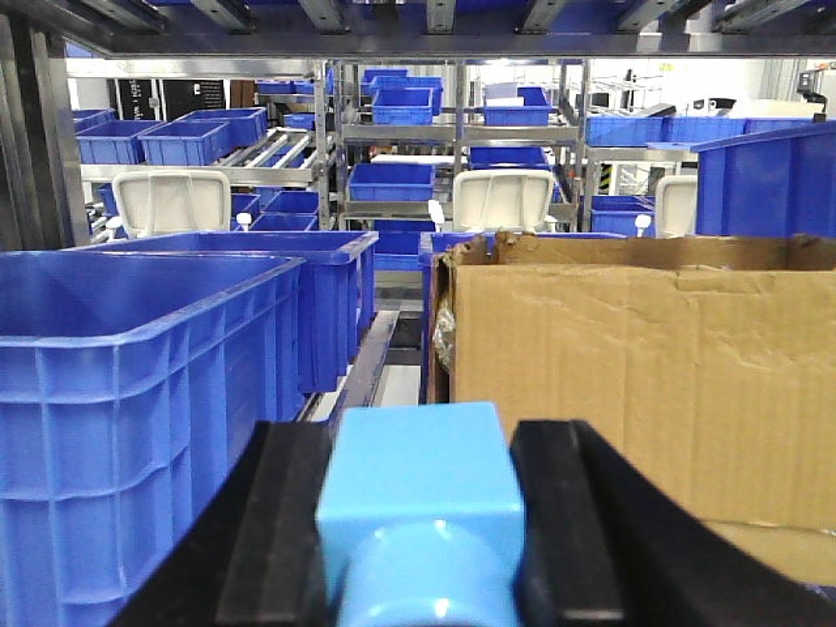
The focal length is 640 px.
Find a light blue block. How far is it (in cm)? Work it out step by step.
Pixel: (422, 510)
Opposite edges: (316, 514), (524, 514)
Span in pixels = 524 - 316 = 208 px
Real span: about 2.8 cm
Distance = focal length * real span / span in pixels = 640 * 2.8 / 208 = 8.6 cm
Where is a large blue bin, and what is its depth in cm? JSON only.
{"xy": [767, 186], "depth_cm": 80.8}
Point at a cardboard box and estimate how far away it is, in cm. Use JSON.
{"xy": [692, 346], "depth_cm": 38.2}
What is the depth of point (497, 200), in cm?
216.2
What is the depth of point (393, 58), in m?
0.933
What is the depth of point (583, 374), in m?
0.396
